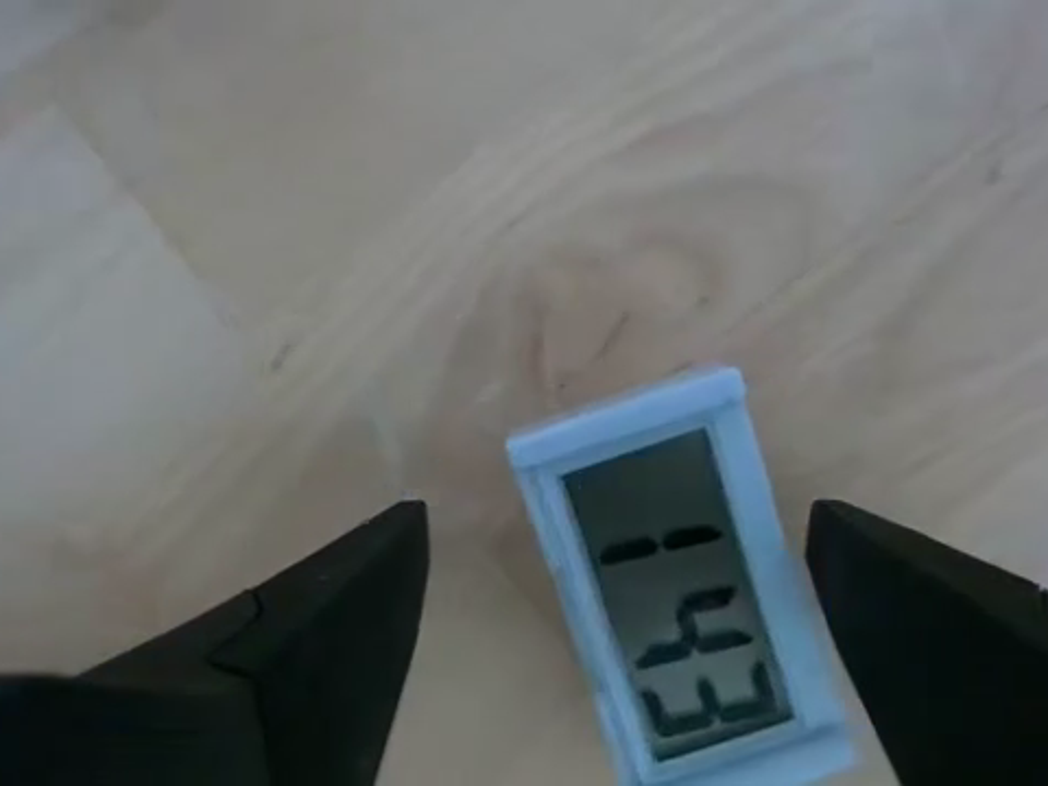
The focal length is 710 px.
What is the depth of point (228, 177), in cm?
11.0
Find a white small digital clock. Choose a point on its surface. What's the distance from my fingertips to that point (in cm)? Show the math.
Where the fingertips would meet: at (614, 524), depth ~ 11.0 cm
White small digital clock: at (638, 470), depth ~ 10.6 cm
Forward = object depth - fingertip depth = 10.6 - 11.0 = -0.4 cm
Right of the fingertips ~ 0.3 cm
Down from the fingertips ~ -0.9 cm
Distance = sqrt(forward**2 + right**2 + down**2) = sqrt((-0.4)**2 + 0.3**2 + (-0.9)**2) = 1.0 cm
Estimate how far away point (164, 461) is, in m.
0.116
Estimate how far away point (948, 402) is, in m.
0.112
